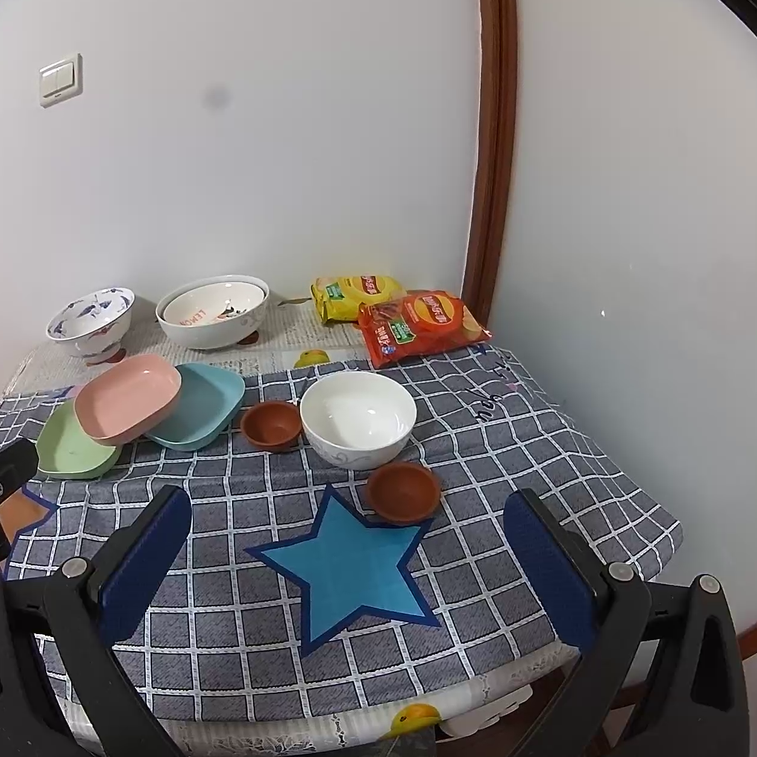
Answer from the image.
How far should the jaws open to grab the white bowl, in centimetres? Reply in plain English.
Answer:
The breadth of the white bowl is about 12.0 cm.
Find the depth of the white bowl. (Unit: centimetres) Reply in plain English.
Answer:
In this image, the depth of the white bowl is roughly 42.8 cm.
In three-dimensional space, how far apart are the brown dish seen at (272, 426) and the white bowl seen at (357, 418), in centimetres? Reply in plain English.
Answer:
The actual distance between the brown dish and the white bowl is close to 10.1 cm.
